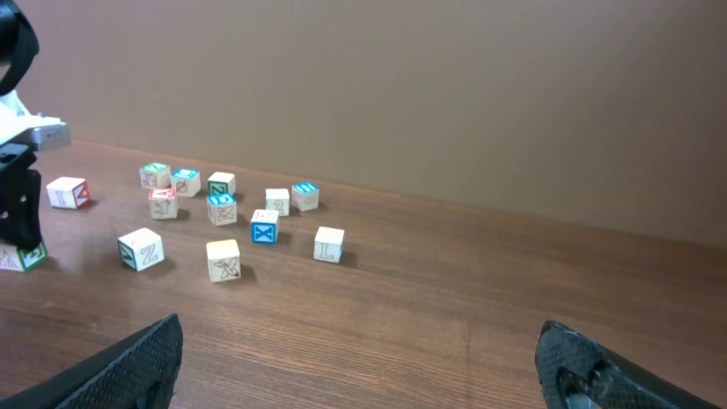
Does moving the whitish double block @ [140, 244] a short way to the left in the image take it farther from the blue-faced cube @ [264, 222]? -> Yes
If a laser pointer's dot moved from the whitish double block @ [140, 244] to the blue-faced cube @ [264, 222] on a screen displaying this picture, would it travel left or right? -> Right
